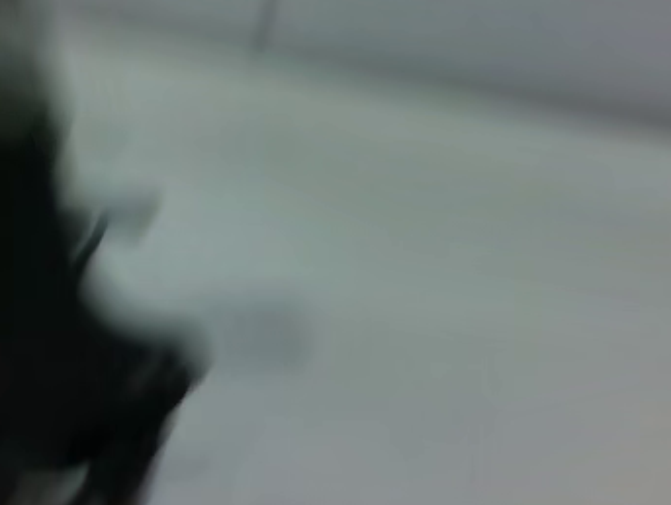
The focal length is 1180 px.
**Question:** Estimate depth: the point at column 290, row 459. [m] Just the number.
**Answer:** 0.424

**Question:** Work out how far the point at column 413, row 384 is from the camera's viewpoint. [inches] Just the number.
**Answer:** 18.5

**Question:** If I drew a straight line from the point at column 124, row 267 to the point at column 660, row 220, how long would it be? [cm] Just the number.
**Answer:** 28.7

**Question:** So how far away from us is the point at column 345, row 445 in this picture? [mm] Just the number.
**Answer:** 436

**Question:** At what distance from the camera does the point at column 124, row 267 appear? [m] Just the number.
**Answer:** 0.472

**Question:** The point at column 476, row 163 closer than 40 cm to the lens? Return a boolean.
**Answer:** False

